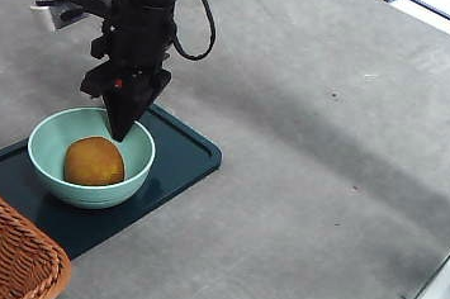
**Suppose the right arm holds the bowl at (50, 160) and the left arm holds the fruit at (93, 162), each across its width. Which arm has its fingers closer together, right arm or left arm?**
Left arm

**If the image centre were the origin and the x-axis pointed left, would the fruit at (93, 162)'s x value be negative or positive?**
Positive

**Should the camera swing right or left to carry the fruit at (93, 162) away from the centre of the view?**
Right

